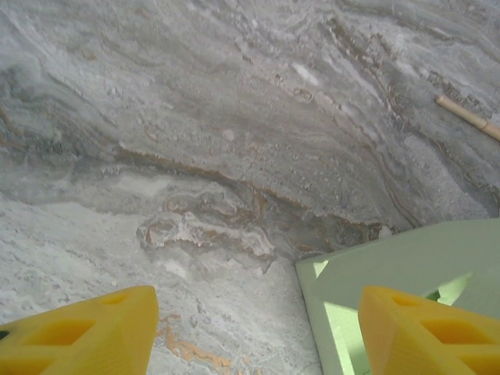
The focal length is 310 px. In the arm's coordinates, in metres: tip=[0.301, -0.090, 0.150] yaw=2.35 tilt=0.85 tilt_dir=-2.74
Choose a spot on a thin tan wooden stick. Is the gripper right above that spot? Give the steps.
Thin tan wooden stick: at (469, 116)
Spot straight below the gripper: (182, 295)
Error right in the image ≈ 0.344 m
Error up in the image ≈ 0.215 m
Image right, in the arm's axes = (cos(yaw), sin(yaw)) = (cos(2.35), sin(2.35)) = (-0.703, 0.711)
Image up, in the arm's axes = (-sin(yaw), cos(yaw)) = (-0.711, -0.703)
Move = error right × image right + error up × image up = 0.344 × (-0.703, 0.711) + 0.215 × (-0.711, -0.703) = (-0.395, 0.093) m
Goal = tip + move = (0.301, -0.090) + (-0.395, 0.093) = (-0.094, 0.003) m
Length of the move = √((-0.395)² + 0.093²) = 0.406 m
Lined up (within 0.02 m)? 0.406 ≥ 0.02, so no
